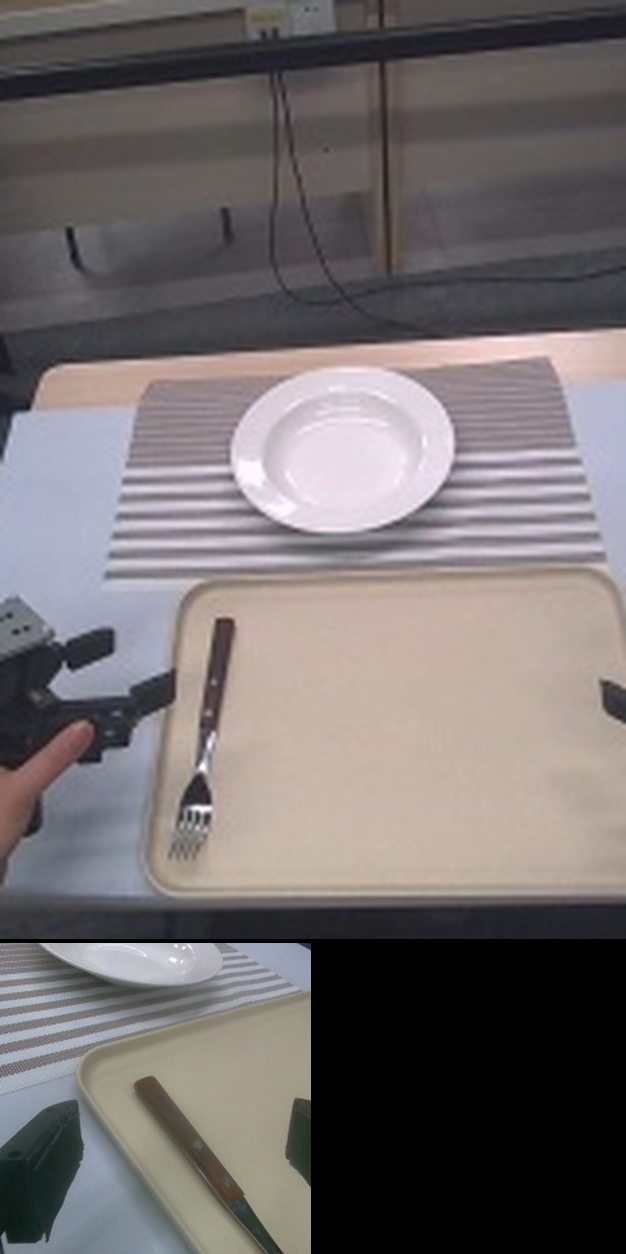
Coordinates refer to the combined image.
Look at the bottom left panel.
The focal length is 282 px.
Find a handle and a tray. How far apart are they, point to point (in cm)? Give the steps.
Handle: at (187, 1137), depth ≈ 17.6 cm
Tray: at (273, 1052), depth ≈ 27.7 cm
Gap across the image ≈ 11.8 cm
Depth gap = 27.7 - 17.6 = 10.1 cm
Distance = √(gap across the image² + depth gap²) = √(11.8² + 10.1²) = 15.5 cm
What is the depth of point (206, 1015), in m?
0.300
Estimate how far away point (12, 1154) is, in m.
0.066
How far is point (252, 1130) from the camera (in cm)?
20.3
